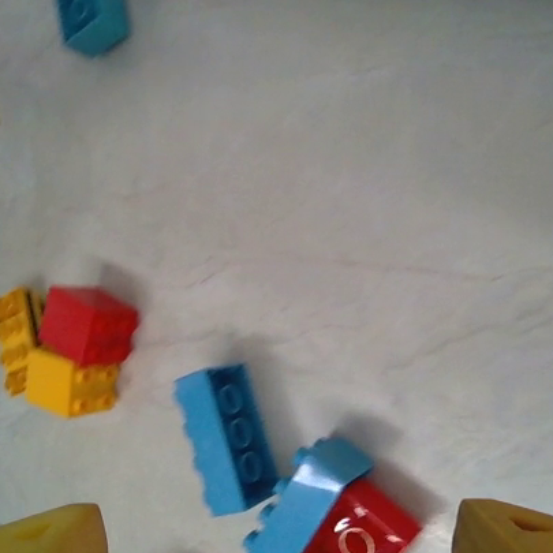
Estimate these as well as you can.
Query: If the image is covered over from the top downward, is the red lego near (x=367, y=531) hidden before the small yellow lego near (x=71, y=389)?
Result: no
Query: If the picture were rotated 90 degrees to the right, would the small yellow lego near (x=71, y=389) sit above or below the blue lego near (x=335, y=463)?
Result: above
Query: Turn the photo upside down with a half-turn. Is the blue brick near (x=94, y=26) then to the right or left of the red lego near (x=367, y=531)?
Result: right
Query: Would moving the gripper rightward in the image take it from the red lego near (x=367, y=531) toward the small yellow lego near (x=71, y=389)?
Result: no
Query: In a per-half count of items, which half's total, right or left, does the blue brick near (x=94, y=26) add to?
Result: left
Query: With a gradient filter shading the upper part of the frame, which of the small yellow lego near (x=71, y=389) or the blue brick near (x=94, y=26) receives heavier shading?
Result: the blue brick
